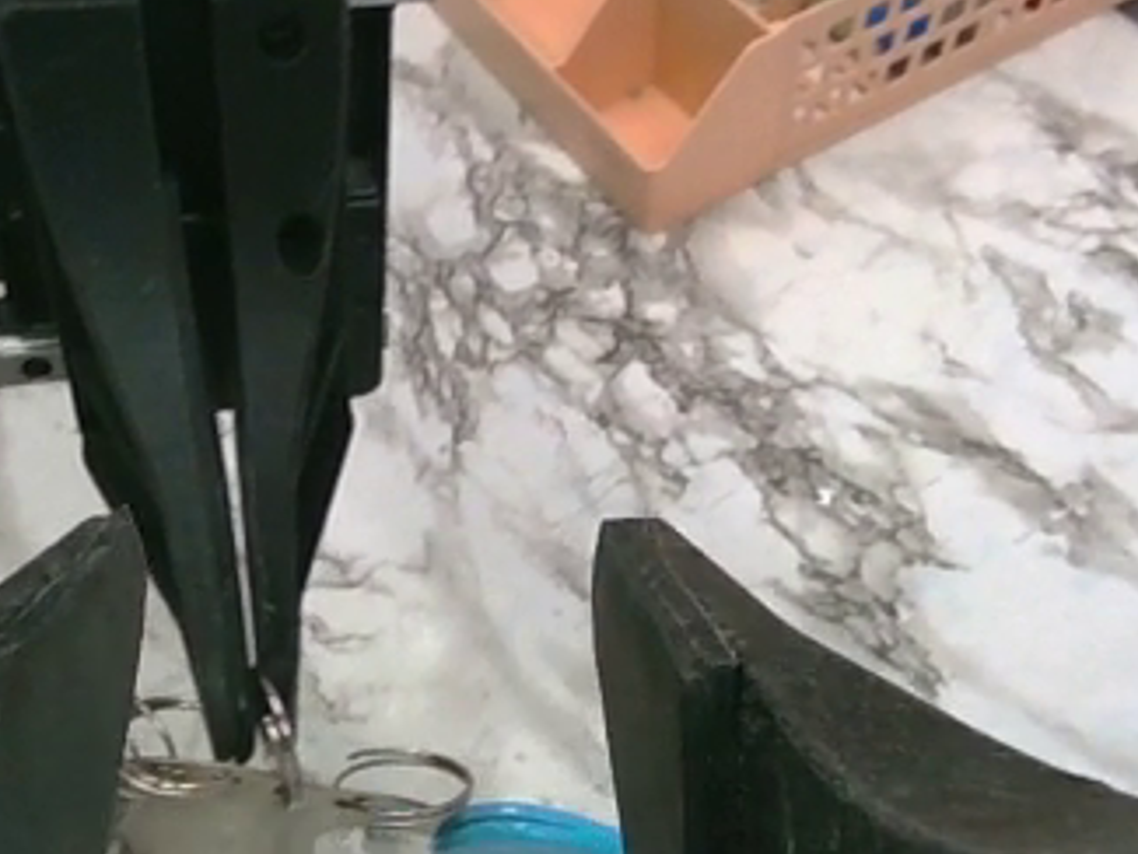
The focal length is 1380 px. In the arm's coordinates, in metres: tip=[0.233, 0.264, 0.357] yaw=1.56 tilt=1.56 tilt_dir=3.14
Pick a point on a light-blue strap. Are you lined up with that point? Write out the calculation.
Light-blue strap: at (544, 852)
Spot straight below the gripper: (438, 847)
Gap right in the picture ≈ 0.017 m
Gap up in the picture ≈ 0.000 m
Picture right, in the arm's axes = (cos(yaw), sin(yaw)) = (cos(1.56), sin(1.56)) = (0.011, 1.000)
Picture up, in the arm's axes = (-sin(yaw), cos(yaw)) = (-1.000, 0.011)
Move = gap right * picture right + gap up * picture up = 0.017 * (0.011, 1.000) + 0.000 * (-1.000, 0.011) = (0.000, 0.017) m
New position = tip + move = (0.233, 0.264) + (0.000, 0.017) = (0.233, 0.281) m
Distance to move = sqrt(0.000^2 + 0.017^2) = 0.017 m
Lined up (within 0.02 m)? 0.017 < 0.02, so yes
